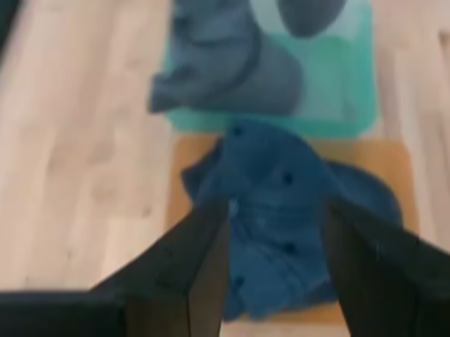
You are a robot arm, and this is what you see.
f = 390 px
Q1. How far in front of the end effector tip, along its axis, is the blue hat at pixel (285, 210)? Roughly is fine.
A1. ~21 cm

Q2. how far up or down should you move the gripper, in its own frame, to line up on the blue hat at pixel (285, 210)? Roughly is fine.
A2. down: 12 cm

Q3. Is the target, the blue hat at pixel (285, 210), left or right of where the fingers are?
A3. right

